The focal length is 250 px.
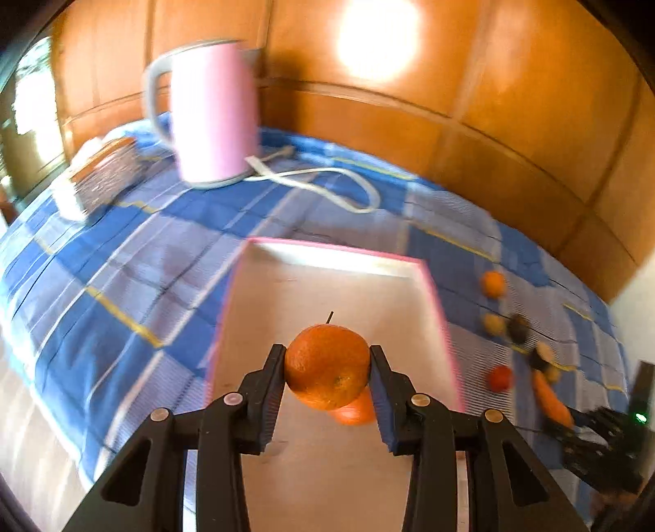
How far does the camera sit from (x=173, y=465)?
0.050 m

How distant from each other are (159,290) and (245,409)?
8.34 inches

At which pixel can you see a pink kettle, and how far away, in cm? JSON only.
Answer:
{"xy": [213, 111], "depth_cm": 26.8}

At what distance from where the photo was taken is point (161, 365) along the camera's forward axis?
0.174 metres

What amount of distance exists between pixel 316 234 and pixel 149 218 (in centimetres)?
25.1

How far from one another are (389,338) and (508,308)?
0.215 meters

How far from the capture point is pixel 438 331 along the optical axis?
0.712 ft

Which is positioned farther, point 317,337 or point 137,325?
point 137,325

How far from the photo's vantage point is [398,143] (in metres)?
0.417

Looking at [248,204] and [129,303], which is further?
[248,204]

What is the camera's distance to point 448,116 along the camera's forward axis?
0.344 m

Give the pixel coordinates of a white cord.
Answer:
(324, 184)

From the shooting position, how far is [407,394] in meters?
0.079

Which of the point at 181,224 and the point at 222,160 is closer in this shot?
the point at 181,224

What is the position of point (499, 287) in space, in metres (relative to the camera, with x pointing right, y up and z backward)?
(0.236, -0.002, -0.284)

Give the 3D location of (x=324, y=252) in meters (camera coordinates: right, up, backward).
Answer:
(-0.001, 0.034, -0.256)

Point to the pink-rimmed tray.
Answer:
(434, 295)

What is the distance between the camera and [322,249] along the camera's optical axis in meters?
0.253

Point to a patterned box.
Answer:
[102, 176]

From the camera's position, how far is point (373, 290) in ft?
0.860

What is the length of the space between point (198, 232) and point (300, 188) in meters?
0.172
